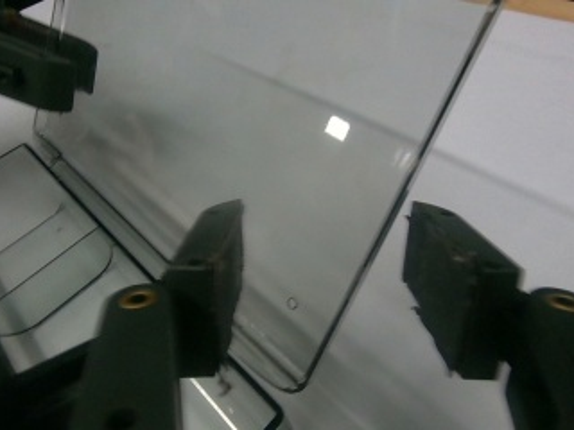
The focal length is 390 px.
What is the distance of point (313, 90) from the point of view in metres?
0.260

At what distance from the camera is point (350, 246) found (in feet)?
0.586

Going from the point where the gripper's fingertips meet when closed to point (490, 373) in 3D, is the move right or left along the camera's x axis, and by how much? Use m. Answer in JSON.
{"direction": "right", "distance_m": 0.032}

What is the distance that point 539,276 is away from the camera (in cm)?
15.7

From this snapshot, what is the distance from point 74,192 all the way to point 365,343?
0.133m

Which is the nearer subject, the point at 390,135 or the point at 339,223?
the point at 339,223

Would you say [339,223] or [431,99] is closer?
[339,223]

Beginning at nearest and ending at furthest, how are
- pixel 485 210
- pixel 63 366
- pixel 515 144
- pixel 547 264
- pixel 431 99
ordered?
pixel 63 366 → pixel 547 264 → pixel 485 210 → pixel 515 144 → pixel 431 99

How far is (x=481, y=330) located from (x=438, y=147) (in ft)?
0.509

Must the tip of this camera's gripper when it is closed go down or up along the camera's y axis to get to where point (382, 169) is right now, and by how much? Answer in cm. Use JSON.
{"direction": "up", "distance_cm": 3.1}

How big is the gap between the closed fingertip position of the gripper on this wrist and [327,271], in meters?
0.063

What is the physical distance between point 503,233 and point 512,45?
0.160m

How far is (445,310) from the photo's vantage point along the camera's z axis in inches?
3.24

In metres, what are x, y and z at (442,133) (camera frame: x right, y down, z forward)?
(0.086, -0.045, 0.217)

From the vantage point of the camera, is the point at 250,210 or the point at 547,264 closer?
the point at 547,264

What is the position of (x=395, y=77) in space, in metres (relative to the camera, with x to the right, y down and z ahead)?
(0.071, -0.090, 0.255)

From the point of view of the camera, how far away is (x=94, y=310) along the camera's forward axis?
0.571 ft

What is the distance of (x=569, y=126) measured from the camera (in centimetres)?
20.7

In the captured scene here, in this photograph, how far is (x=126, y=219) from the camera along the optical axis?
0.209m

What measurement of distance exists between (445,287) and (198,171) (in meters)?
0.171

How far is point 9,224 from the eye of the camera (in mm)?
220

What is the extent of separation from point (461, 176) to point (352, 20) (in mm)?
183

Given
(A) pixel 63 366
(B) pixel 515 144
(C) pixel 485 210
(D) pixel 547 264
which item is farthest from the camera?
(B) pixel 515 144

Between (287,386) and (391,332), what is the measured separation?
4.5 centimetres

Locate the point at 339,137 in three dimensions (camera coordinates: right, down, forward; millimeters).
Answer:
(31, -45, 226)

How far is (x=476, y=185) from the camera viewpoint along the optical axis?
191 millimetres

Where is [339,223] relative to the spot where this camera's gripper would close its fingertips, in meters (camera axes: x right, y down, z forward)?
(0.017, -0.003, 0.075)
